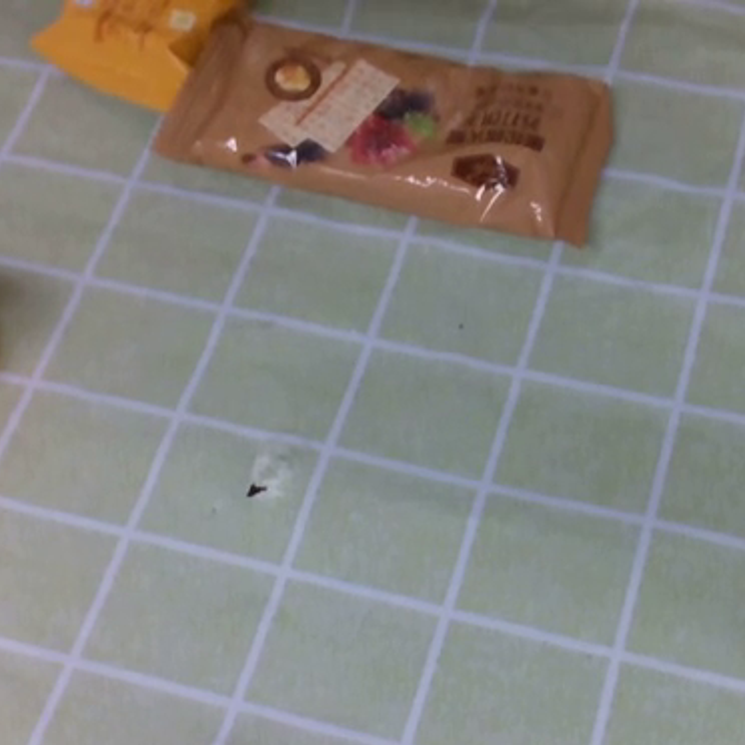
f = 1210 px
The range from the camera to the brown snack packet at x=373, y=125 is 15 in.
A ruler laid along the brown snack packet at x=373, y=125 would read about 6 in.
